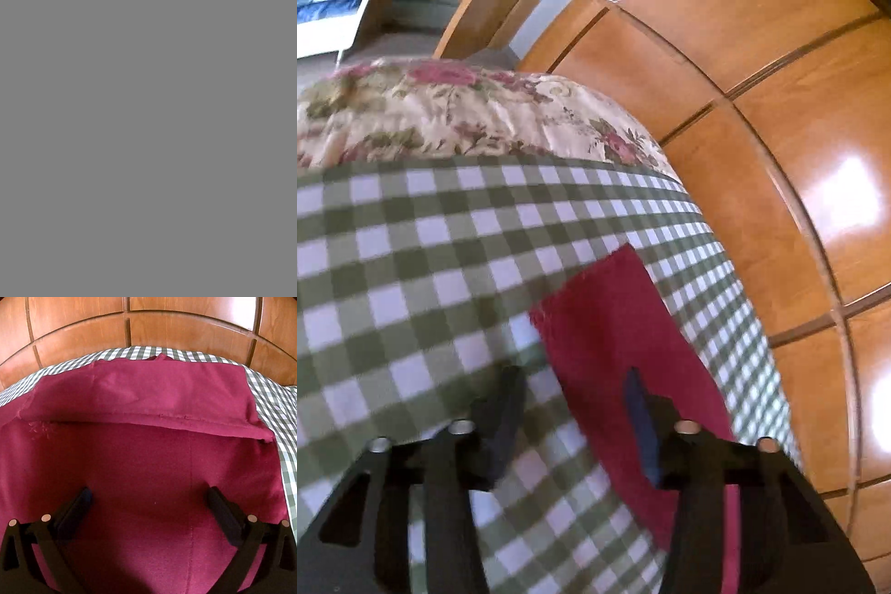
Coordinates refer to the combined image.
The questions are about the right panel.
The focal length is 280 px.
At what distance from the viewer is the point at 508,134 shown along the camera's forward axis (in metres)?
0.175

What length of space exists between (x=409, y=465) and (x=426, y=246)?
0.092 m

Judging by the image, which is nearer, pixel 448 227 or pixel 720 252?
pixel 448 227

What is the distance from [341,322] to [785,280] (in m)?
0.484

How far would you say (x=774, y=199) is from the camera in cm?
34.1

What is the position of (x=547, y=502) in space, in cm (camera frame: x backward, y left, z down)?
(-9.9, 1.9, 9.0)

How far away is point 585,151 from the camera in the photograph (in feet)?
0.745

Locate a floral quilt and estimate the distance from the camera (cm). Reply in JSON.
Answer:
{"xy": [438, 115], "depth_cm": 14.3}

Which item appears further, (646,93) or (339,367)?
(646,93)

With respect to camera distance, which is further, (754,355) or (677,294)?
(754,355)

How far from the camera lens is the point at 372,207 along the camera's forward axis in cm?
9.6

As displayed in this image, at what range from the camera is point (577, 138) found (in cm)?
22.8

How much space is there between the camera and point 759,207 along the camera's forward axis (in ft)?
1.178

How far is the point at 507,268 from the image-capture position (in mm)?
134

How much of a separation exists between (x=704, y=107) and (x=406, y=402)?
0.512 m

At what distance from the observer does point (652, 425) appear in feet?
0.253

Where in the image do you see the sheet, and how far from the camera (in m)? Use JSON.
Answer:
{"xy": [369, 275], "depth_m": 0.087}

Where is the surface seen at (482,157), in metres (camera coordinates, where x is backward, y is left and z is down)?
(-0.150, 0.068, -0.088)

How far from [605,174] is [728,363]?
0.216 m
